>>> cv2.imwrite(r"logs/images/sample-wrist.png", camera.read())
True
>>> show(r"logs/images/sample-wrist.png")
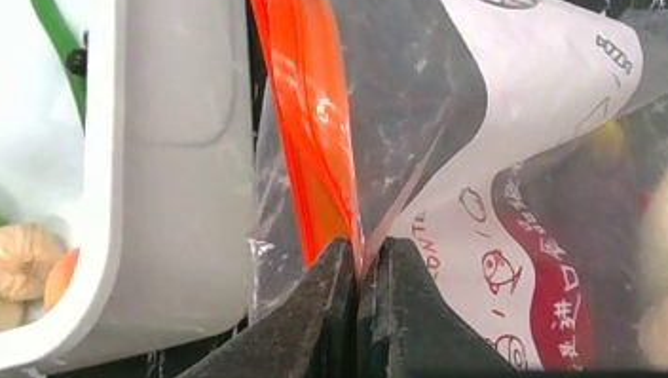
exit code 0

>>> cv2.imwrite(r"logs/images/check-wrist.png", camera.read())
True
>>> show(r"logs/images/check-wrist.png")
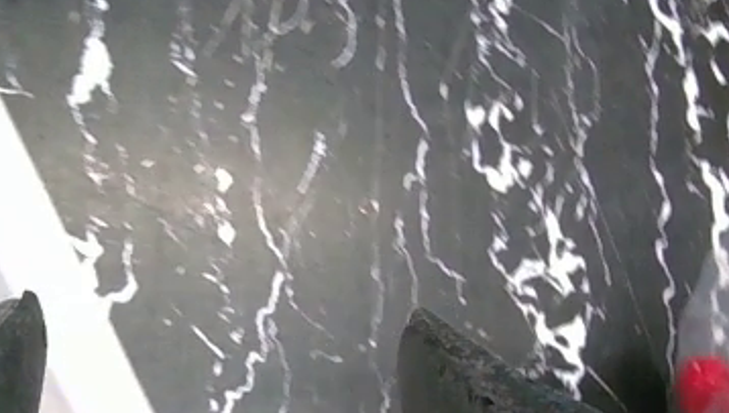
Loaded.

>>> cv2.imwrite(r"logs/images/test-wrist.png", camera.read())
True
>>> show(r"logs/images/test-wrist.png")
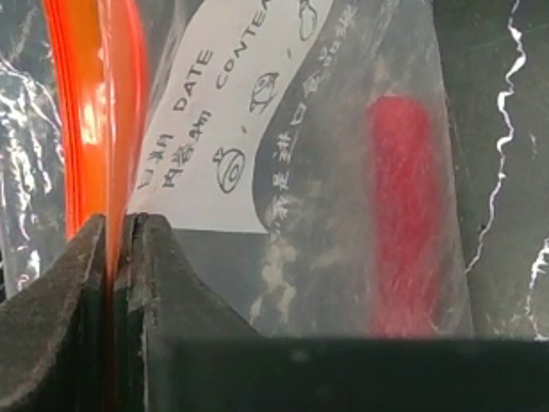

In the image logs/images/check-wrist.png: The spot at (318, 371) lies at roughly 36.7 cm from the camera.
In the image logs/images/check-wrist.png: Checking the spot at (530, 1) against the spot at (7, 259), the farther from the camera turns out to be the spot at (530, 1).
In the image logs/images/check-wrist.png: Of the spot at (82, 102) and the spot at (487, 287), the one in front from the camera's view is the spot at (82, 102).
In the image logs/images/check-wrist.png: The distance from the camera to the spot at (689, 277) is 45.7 cm.
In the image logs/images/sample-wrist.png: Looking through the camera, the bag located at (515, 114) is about 17.5 cm away.
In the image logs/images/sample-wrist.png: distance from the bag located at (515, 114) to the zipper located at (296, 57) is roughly 4.9 cm
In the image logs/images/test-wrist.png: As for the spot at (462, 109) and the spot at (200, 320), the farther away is the spot at (462, 109).
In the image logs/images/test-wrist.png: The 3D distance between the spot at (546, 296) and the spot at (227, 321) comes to 29.4 cm.
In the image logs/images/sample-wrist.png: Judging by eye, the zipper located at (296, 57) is 16.0 cm from the camera.
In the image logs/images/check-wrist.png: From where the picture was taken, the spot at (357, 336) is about 37.6 cm away.
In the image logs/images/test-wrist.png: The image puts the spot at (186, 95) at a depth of 15.2 cm.
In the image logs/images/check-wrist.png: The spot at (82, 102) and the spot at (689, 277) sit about 30.4 cm from each other.
